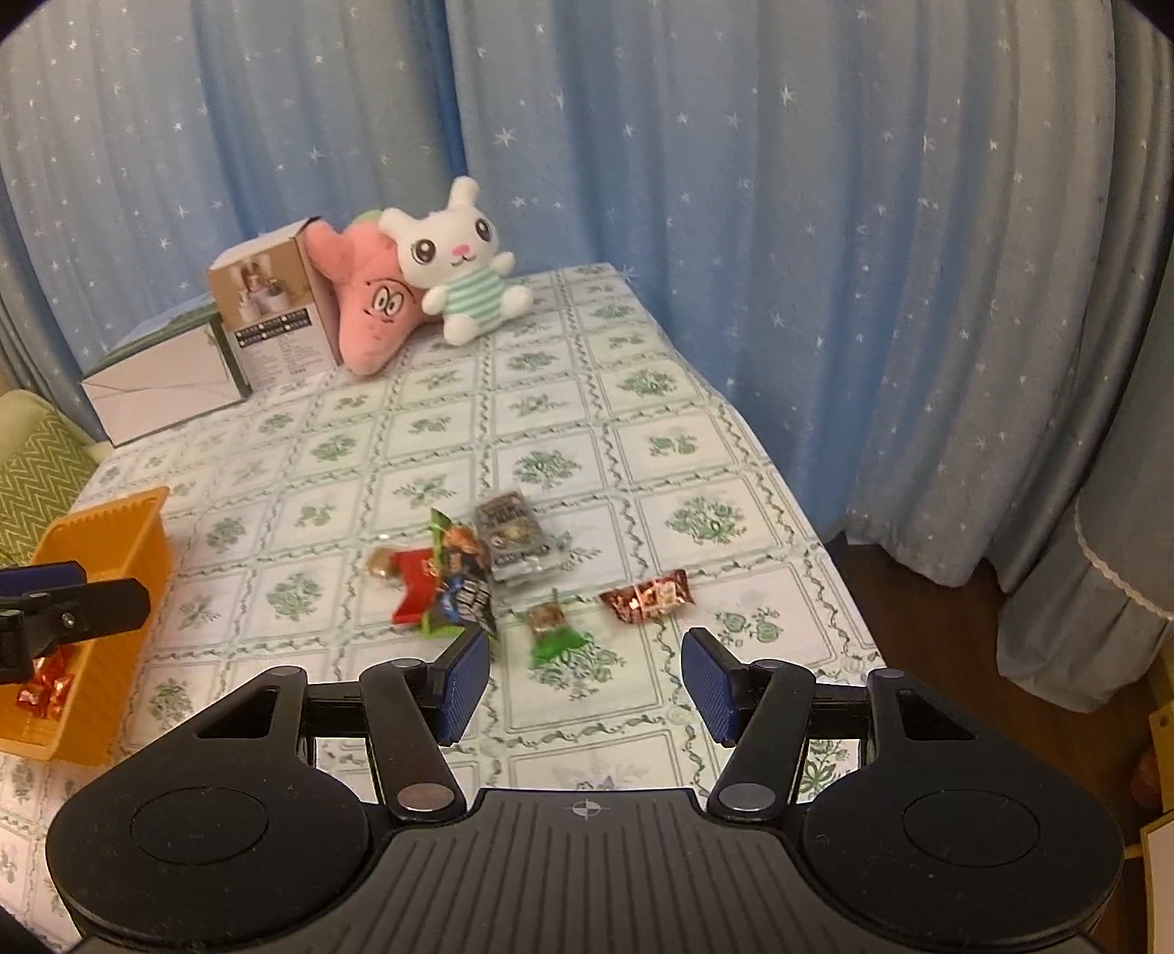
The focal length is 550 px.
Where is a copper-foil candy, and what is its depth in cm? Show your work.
Pixel: (648, 596)
Edge pixels: (610, 611), (689, 588)
Apparent size = √((689 - 610)² + (611 - 588)²) = 82 px
True size ≈ 4.8 cm
Depth = focal length × true size / apparent size = 550 × 4.8 / 82 = 32.2 cm
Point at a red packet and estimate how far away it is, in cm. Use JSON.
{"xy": [413, 588], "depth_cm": 33.4}
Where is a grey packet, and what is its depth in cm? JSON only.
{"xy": [514, 541], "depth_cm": 35.3}
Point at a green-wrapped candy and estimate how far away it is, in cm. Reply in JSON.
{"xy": [552, 633], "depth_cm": 31.2}
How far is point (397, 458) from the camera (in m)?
0.467
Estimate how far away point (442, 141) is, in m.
0.637
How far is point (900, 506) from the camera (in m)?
1.119
